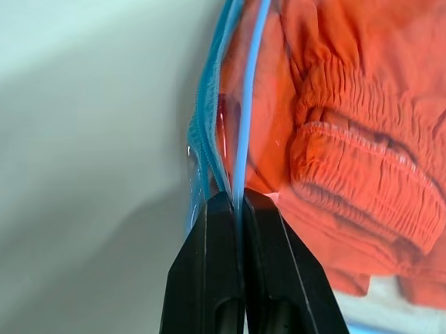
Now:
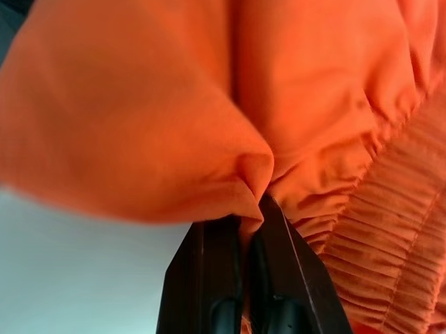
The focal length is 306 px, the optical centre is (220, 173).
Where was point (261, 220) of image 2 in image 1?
moved
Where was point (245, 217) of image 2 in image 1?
moved
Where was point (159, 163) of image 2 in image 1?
out of view
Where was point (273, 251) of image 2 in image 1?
on the gripper
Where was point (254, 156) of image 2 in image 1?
moved
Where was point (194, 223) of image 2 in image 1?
on the gripper
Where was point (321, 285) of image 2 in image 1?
on the gripper
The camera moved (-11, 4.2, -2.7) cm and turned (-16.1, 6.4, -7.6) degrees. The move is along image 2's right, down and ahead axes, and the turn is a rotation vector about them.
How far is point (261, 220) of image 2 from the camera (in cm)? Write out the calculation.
In image 1: it moved, so can't triangulate
Depth by eye ≈ 6.5 cm
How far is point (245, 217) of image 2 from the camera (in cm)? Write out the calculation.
In image 1: it moved, so can't triangulate
Depth by eye ≈ 6.5 cm
